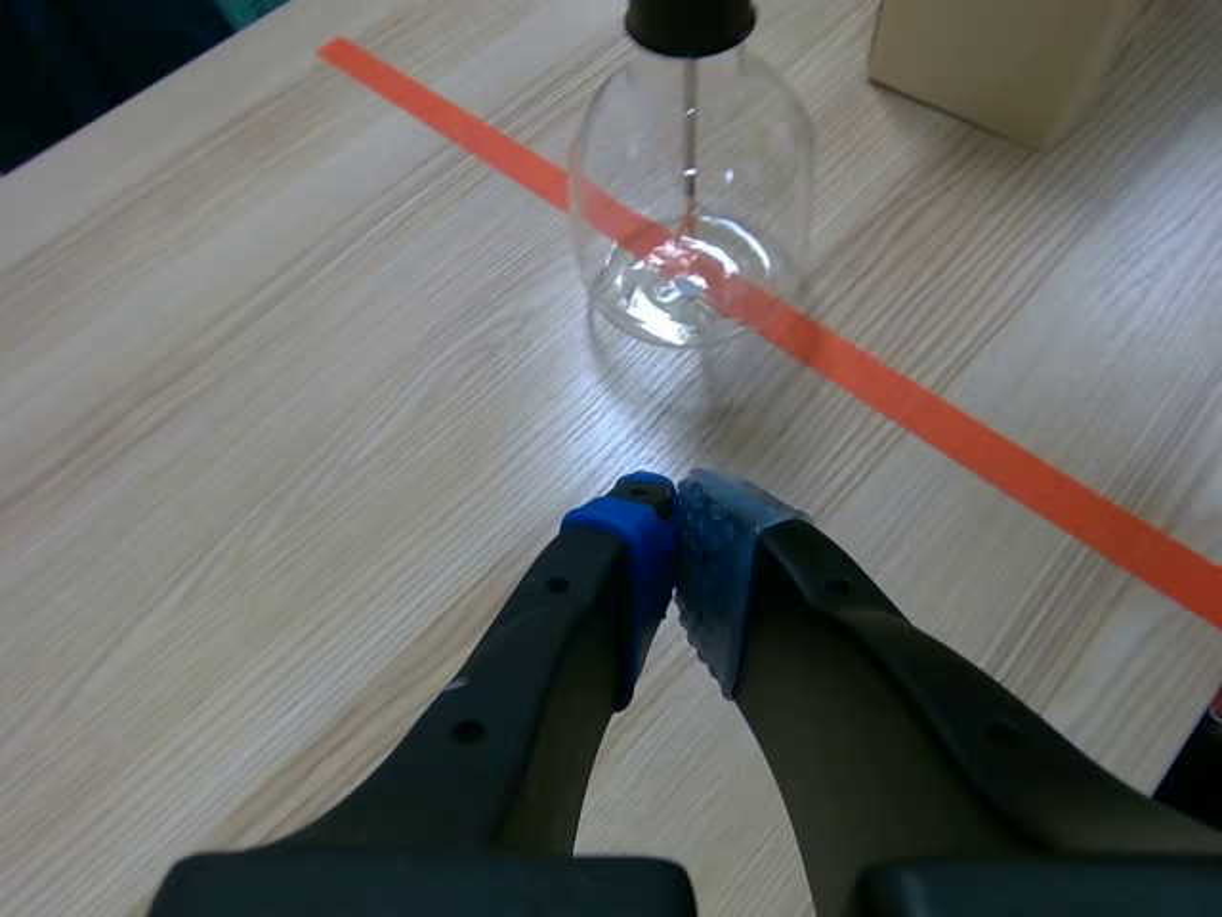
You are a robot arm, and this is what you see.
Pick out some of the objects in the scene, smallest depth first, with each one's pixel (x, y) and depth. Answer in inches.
1. clear plastic bottle: [692, 167], 9.6 in
2. beige box: [1026, 71], 12.6 in

